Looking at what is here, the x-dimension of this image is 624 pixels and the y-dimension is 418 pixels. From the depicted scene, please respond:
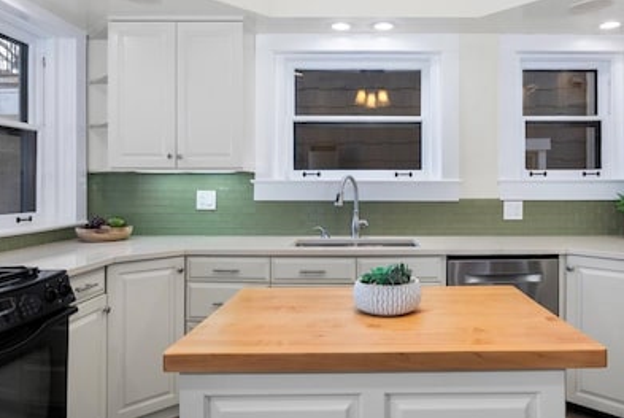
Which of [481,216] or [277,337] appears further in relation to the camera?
[481,216]

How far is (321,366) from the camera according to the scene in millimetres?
1154

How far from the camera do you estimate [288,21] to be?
2.90m

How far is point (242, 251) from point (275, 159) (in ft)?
2.62

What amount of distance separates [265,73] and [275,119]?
305 millimetres

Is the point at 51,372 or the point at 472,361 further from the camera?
the point at 51,372

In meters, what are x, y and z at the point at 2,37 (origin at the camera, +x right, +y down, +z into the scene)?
(-1.70, -0.96, 2.89)

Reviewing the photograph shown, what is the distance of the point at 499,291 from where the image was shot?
5.59ft

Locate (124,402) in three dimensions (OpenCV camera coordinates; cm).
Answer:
(-91, 95, 266)

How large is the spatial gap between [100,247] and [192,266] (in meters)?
0.53

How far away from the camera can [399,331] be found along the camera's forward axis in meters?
1.28

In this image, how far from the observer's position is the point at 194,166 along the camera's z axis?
3055mm

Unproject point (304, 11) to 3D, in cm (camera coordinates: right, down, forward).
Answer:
(-4, -115, 280)

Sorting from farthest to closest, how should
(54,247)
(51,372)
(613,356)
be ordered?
(54,247), (613,356), (51,372)

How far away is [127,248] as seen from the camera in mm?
2778

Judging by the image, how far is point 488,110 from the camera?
3.13 meters

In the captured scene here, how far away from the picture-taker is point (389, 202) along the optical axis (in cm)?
324

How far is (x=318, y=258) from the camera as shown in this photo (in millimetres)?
2726

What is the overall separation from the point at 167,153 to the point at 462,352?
2344 millimetres

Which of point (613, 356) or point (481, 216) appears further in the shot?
point (481, 216)

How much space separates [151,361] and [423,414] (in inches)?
75.3

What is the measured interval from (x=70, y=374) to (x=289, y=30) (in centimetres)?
219

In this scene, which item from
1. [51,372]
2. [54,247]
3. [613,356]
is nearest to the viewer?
[51,372]
